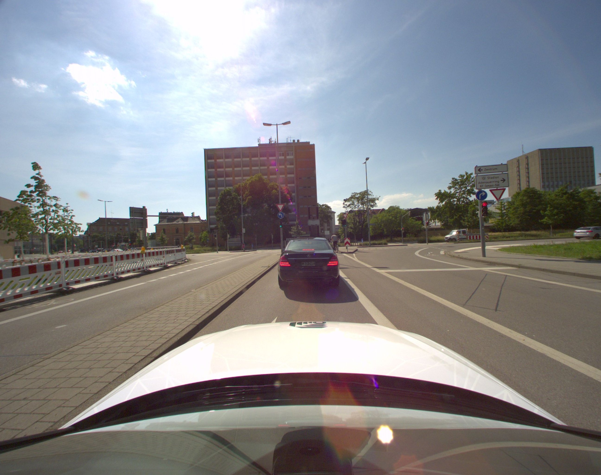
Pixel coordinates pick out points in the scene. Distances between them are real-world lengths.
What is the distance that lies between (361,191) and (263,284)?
7095 centimetres

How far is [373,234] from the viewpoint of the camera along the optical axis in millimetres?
52782

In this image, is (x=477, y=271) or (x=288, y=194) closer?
(x=477, y=271)

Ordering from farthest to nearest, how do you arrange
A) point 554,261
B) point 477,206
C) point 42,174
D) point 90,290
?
point 477,206 → point 42,174 → point 554,261 → point 90,290

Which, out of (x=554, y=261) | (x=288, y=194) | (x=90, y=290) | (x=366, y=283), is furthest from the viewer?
(x=288, y=194)

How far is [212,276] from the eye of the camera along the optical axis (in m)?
9.30

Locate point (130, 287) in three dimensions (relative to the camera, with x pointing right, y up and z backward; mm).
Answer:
(-6284, -1818, -8095)

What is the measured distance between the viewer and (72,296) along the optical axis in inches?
282

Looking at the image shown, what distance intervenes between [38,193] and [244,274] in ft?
39.5

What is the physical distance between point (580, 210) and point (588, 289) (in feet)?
257

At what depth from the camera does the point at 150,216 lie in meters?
27.3

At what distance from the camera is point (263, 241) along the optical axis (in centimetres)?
7089

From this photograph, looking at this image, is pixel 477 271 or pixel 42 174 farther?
pixel 42 174

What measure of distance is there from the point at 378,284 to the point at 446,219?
53.6m

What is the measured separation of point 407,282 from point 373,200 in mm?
71620

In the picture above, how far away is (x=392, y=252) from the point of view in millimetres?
19361

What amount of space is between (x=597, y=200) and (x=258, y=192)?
85.3 m

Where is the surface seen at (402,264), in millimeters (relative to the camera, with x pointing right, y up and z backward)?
(5162, -1467, -11840)

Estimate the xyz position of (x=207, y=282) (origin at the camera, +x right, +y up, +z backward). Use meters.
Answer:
(-3.47, -1.63, -8.02)

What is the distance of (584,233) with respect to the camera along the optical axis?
83.8ft

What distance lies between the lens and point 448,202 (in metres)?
53.2

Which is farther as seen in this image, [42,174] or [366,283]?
[42,174]

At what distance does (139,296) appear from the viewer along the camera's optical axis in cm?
658
